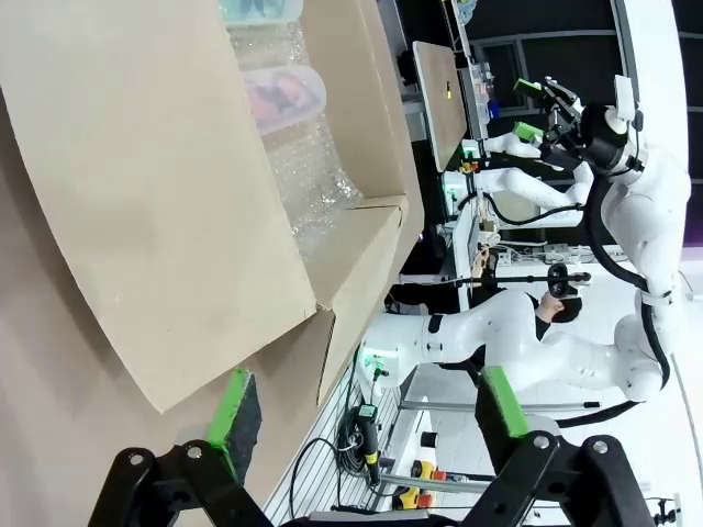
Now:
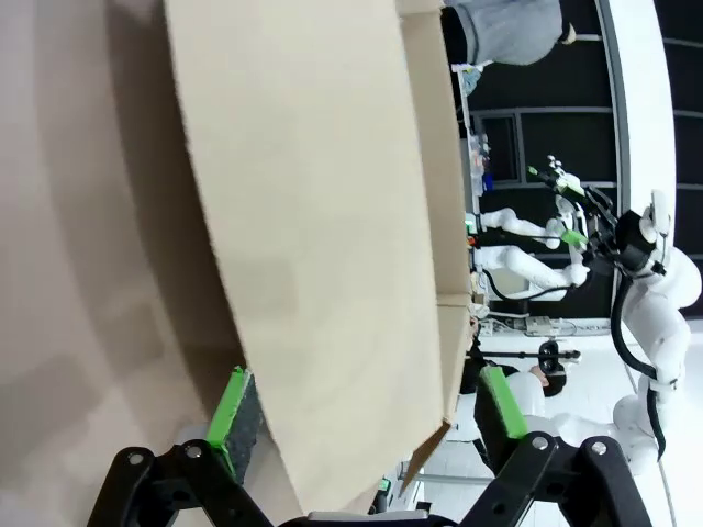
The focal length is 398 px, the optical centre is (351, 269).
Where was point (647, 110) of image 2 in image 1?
[651, 32]
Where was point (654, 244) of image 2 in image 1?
[625, 136]
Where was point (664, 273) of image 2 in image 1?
[641, 170]
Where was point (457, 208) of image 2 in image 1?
[383, 106]
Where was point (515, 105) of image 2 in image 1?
[515, 32]
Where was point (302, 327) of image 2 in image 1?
[103, 197]
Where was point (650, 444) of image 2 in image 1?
[652, 367]
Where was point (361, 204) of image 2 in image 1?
[157, 83]
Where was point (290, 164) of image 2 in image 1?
[79, 62]
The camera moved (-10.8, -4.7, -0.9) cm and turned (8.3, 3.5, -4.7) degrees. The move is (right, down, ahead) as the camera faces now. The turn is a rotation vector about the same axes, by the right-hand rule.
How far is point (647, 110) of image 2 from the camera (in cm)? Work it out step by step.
In image 1: (651, 32)
Lens distortion: too large to triangulate
Estimated depth ≈ 327.4 cm
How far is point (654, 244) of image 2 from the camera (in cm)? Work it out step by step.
In image 1: (625, 136)
Lens distortion: too large to triangulate
Estimated depth ≈ 49.2 cm
